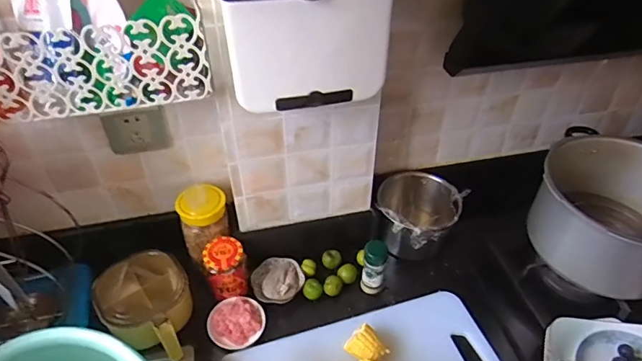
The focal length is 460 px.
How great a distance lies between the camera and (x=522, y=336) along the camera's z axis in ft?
2.882

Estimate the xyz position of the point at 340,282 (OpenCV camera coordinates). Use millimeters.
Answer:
(35, 184, 826)

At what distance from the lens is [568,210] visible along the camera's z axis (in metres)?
0.675

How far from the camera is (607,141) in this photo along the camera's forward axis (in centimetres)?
80.4

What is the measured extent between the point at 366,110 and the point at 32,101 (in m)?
0.449

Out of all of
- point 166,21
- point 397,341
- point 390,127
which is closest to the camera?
point 166,21

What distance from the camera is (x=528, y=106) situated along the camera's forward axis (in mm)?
919

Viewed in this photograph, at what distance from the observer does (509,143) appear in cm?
97.3

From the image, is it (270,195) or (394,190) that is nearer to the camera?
(270,195)

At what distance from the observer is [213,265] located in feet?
2.477

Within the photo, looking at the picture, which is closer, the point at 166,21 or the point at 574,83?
the point at 166,21

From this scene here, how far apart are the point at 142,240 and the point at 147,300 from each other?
250 mm

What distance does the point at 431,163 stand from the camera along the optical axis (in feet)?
3.165

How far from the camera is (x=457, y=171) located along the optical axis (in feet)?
3.220

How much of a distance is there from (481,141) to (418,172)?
155 millimetres

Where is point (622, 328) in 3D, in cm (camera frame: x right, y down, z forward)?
(47.9, 23.6, 72.6)

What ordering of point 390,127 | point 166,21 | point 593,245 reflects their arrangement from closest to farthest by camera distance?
point 166,21 < point 593,245 < point 390,127

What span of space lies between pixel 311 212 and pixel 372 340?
0.794 feet

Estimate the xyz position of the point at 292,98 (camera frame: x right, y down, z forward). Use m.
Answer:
(-0.036, -0.103, 0.569)

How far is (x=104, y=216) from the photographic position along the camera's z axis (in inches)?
31.89

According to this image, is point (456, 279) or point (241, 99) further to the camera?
point (456, 279)

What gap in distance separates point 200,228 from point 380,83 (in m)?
0.395

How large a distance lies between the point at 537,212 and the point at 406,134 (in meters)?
0.279
